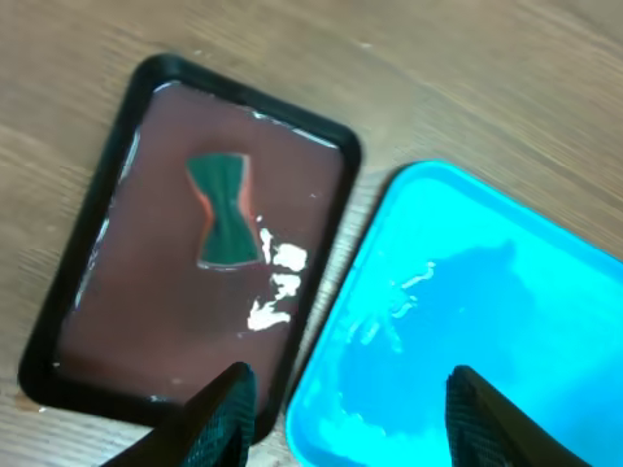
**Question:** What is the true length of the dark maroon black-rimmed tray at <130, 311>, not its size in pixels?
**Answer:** 29.2 centimeters

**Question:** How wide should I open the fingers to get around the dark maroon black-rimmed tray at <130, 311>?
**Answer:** 19.8 centimeters

